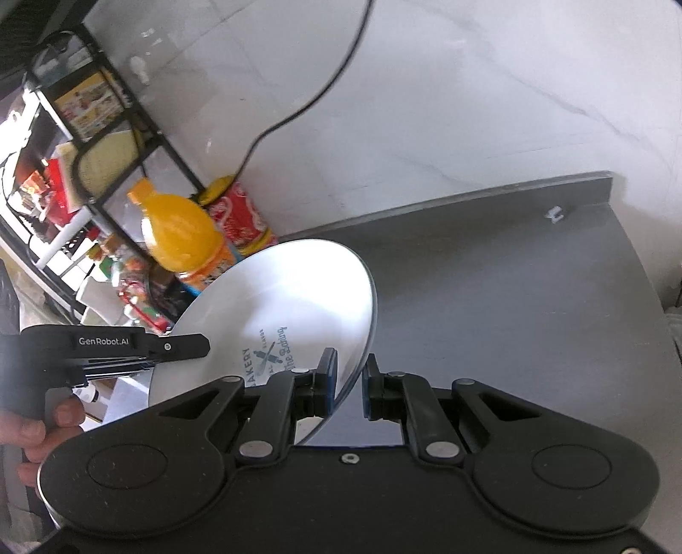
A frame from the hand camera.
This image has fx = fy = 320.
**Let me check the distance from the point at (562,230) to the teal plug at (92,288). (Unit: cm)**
teal plug not visible

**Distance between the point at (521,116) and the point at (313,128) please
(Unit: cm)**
26.1

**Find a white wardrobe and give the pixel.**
no white wardrobe visible

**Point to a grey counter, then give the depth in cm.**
(512,307), 33.1 centimetres

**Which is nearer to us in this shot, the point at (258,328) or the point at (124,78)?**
point at (258,328)

